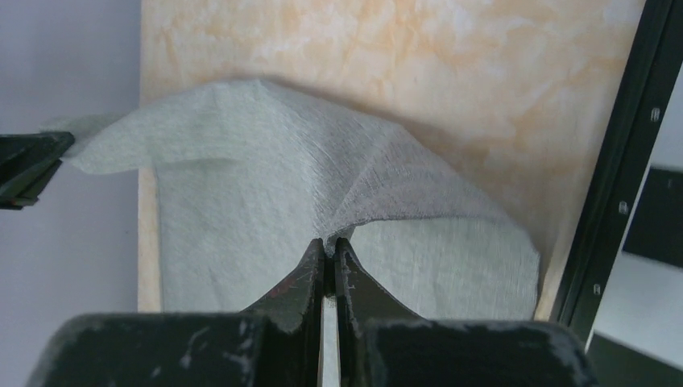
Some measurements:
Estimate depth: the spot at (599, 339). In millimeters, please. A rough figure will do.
145mm.

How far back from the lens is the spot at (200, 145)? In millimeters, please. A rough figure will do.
342mm.

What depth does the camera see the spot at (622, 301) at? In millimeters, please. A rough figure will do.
138mm.

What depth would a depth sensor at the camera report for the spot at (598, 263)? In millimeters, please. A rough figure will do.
143mm.

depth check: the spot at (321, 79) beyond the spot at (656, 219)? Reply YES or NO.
YES.

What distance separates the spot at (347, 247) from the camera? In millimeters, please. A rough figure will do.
128mm.

